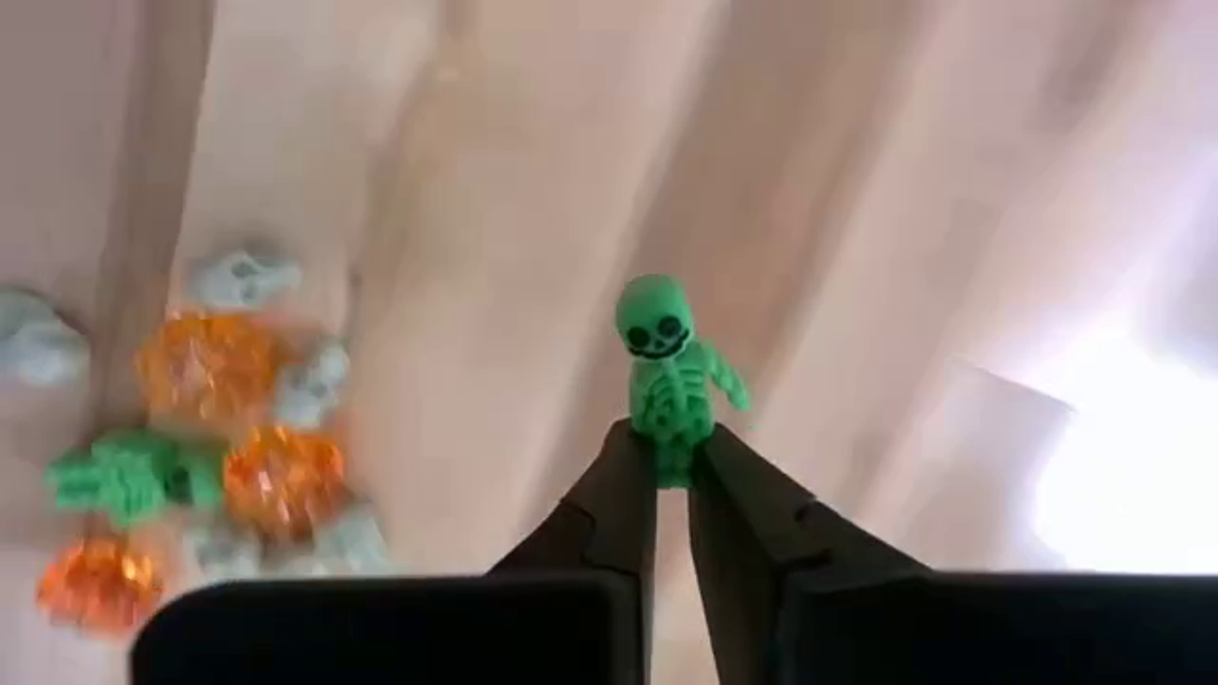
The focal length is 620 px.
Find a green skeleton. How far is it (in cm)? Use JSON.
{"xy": [137, 474], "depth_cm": 13.0}
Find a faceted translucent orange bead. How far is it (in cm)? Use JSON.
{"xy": [286, 491], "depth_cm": 14.2}
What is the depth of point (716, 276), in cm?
14.1
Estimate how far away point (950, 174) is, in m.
0.14
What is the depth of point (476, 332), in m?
0.14
